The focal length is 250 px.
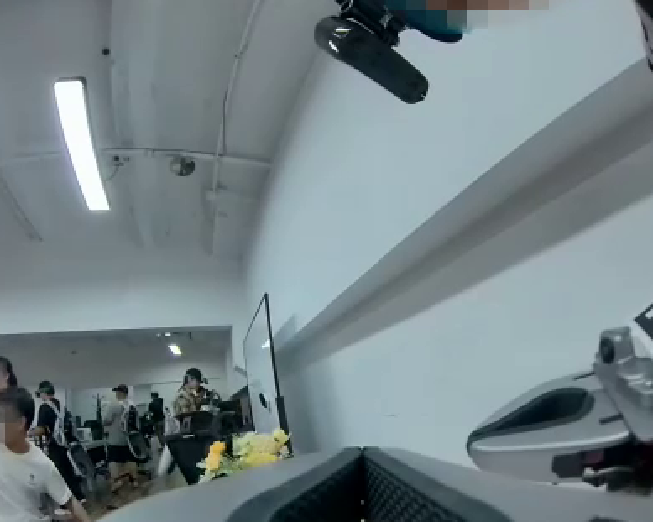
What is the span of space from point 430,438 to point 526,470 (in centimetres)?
77.5

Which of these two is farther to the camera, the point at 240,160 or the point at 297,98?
the point at 240,160

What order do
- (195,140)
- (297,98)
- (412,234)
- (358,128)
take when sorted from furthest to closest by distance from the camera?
(195,140), (297,98), (358,128), (412,234)

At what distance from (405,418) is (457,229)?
2.268 feet

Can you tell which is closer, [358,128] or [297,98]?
[358,128]

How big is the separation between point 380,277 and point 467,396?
482 millimetres

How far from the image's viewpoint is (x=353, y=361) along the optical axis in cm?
112.9

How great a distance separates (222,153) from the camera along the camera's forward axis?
6.683ft

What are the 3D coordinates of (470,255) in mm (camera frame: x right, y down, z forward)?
(395, -27, 642)

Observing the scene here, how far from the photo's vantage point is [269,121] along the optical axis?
193.6 cm

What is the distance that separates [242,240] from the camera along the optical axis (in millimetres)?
3148

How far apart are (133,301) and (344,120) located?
3.018m

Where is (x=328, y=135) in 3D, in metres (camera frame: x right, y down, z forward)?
(-0.001, -0.603, 1.203)

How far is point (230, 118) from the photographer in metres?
1.849

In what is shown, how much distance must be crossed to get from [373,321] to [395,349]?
170mm

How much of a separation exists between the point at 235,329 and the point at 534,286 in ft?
10.131

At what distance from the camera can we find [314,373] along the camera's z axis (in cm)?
151.7

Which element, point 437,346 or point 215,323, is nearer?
point 437,346

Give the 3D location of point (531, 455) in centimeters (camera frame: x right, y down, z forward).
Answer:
(11.8, 10.7, 8.9)

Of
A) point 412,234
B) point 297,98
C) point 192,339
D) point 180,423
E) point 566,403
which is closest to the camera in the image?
point 566,403

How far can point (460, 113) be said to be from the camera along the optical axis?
530 mm

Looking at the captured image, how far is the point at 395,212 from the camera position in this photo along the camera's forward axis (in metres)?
0.713

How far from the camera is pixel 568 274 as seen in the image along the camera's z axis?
40.6 centimetres
